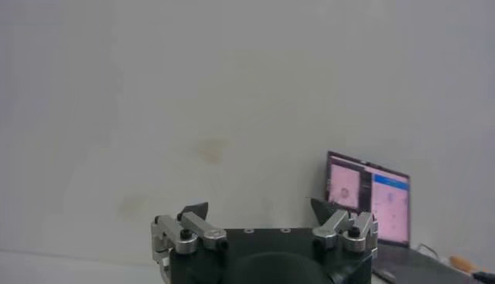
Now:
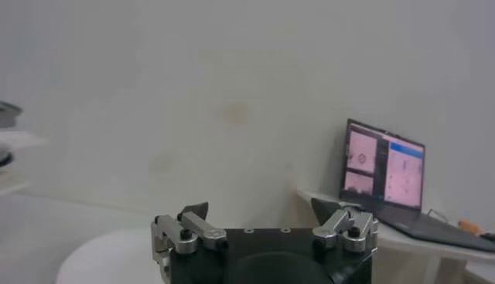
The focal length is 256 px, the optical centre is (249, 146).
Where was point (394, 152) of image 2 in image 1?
[378, 184]
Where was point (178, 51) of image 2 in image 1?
[146, 86]
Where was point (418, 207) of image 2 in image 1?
[406, 243]
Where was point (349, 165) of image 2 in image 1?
[330, 201]
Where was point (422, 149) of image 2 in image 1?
[407, 180]
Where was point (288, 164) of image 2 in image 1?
[267, 202]
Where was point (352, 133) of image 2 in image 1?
[333, 166]
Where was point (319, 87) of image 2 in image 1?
[297, 120]
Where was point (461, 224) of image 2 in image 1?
[453, 260]
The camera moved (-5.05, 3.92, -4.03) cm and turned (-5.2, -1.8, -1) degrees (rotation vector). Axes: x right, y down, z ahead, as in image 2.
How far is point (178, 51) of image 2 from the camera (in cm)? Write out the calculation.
In image 1: (146, 86)
Lens distortion: small
With the camera's turn undone = (146, 86) rotated by (5.2, 1.8, 1) degrees = (154, 60)
Parallax in x = 154 - 178 = -24 px
Pixels from centre = 154 - 249 = -95 px
Depth = (focal length · move right - pixels from centre · move ahead) / parallax = (256 · (-5.05) - (-95) · (-4.03)) / (-24) = (-1292.8 - 382.85) / (-24) = -1675.65 / (-24) = 69.8 cm
